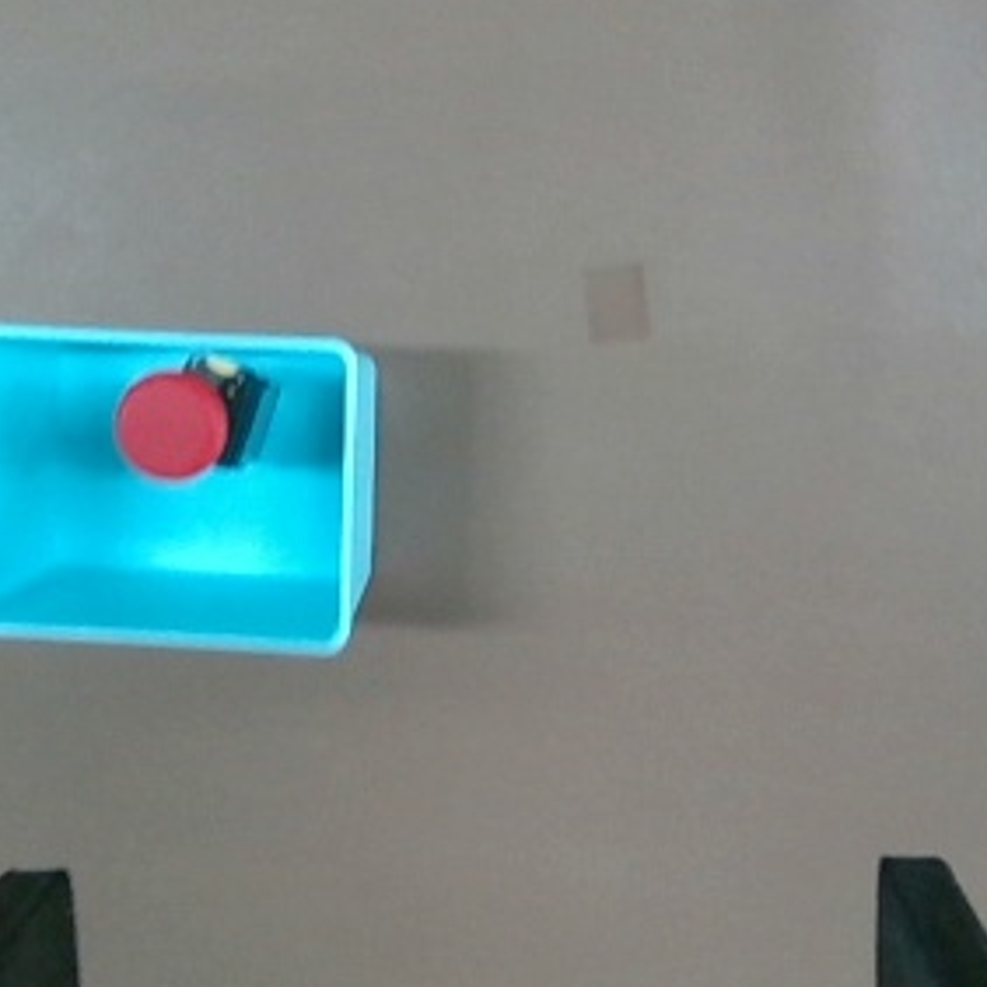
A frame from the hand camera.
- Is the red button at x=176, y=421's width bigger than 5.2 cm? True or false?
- False
